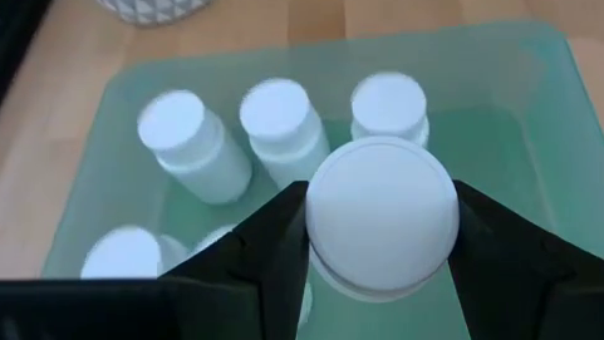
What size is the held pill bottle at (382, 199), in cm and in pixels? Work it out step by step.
Physical span ≈ 3.5 cm
Edges: (382, 137), (382, 292)
Apparent span = 292 - 137 = 155 px
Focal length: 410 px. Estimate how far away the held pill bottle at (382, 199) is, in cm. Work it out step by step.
Depth = focal length × physical span / apparent span = 410 × 3.5 / 155 = 9.3 cm
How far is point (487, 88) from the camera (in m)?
0.251
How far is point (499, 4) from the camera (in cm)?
31.1
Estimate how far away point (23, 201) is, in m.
0.280
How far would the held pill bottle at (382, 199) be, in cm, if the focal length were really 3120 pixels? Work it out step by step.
Depth = focal length × physical span / apparent span = 3120 × 3.5 / 155 = 70.5 cm
